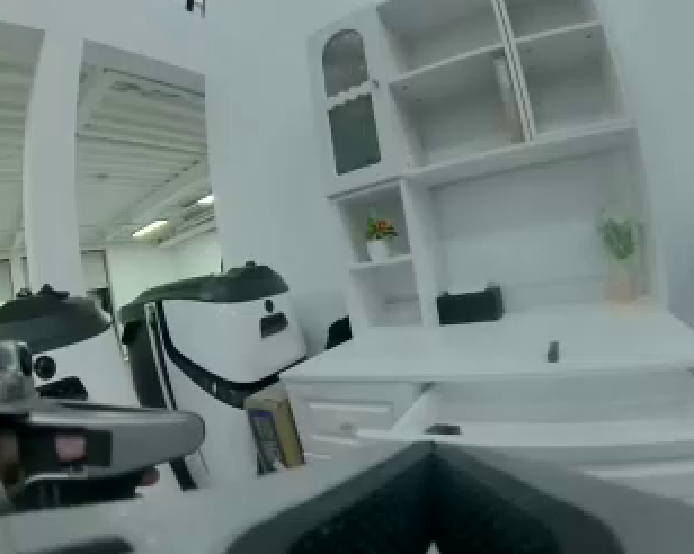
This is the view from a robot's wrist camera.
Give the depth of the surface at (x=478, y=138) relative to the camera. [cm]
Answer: 108.7 centimetres
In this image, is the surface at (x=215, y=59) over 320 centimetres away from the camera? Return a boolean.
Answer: false
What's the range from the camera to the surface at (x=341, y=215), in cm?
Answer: 120.2 centimetres
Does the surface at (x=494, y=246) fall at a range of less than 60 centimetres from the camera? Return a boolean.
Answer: false
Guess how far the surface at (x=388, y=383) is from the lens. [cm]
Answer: 72.3 centimetres
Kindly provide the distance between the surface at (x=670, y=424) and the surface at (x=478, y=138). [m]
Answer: 1.043 metres
